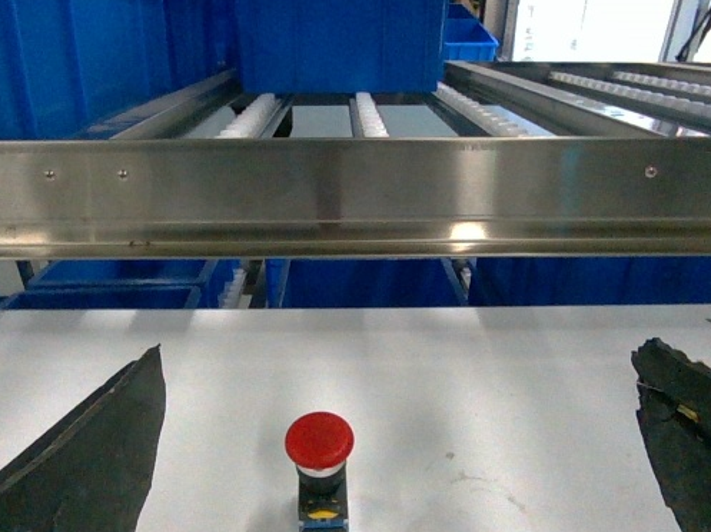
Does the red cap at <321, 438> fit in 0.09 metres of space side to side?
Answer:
yes
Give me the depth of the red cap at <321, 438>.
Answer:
About 317 millimetres.
